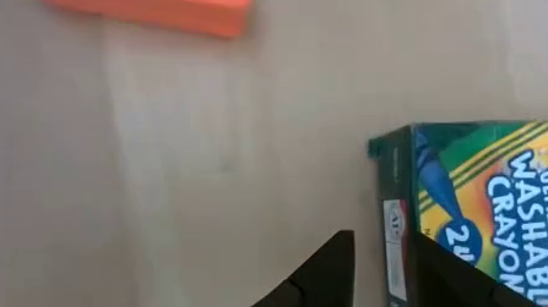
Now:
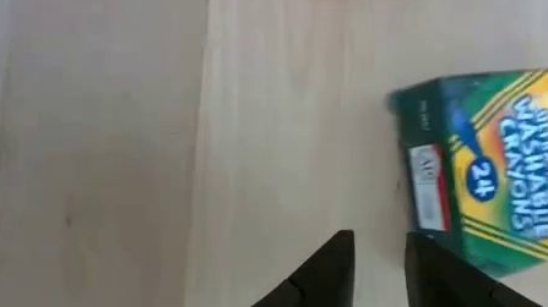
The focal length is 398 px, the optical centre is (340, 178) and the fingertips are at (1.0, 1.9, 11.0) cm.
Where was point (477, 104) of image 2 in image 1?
[458, 157]
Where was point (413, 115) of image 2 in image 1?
[388, 163]
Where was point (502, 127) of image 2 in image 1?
[491, 186]
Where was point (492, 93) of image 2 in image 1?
[480, 145]
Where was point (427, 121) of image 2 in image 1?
[397, 172]
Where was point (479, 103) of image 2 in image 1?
[462, 156]
